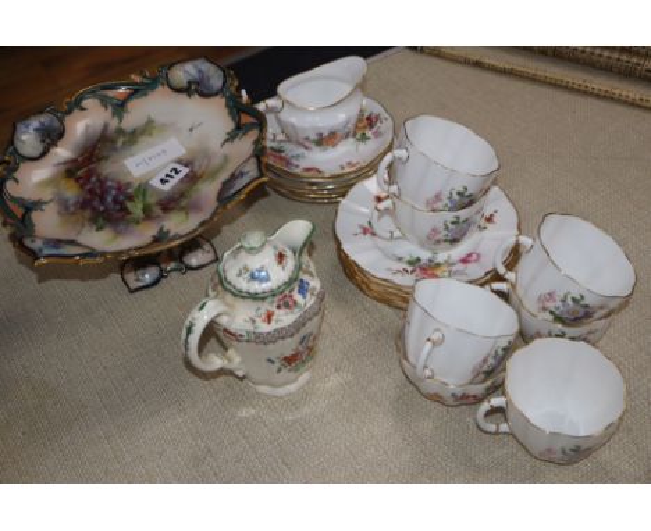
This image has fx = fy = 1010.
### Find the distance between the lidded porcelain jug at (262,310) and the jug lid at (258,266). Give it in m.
0.032 m

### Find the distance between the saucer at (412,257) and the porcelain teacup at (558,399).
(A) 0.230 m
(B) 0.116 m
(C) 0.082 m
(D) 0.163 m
(D)

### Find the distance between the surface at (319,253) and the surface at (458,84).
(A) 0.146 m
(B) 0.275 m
(B)

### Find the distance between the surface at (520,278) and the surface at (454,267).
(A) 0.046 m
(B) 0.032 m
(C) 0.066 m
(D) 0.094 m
(C)

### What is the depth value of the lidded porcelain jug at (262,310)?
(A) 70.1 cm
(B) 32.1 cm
(A)

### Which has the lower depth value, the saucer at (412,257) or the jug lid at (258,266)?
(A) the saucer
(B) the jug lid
(B)

